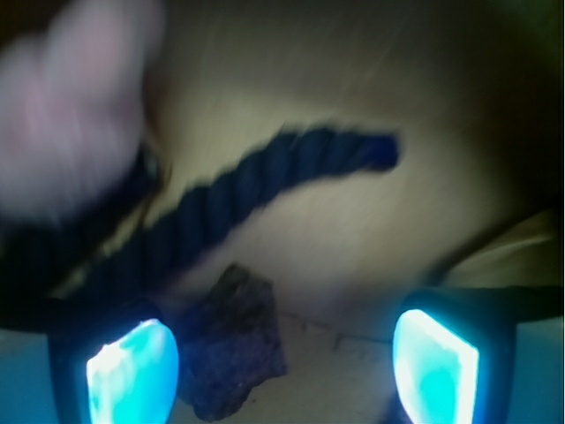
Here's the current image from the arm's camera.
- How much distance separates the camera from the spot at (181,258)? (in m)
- 0.079 m.
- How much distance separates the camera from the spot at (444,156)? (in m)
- 0.098 m.
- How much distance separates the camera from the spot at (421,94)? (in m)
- 0.089 m.
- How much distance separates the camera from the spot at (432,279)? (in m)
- 0.102 m.
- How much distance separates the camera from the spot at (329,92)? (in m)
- 0.090 m.
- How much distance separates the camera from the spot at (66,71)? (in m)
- 0.044 m.
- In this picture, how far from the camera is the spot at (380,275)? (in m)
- 0.101 m.
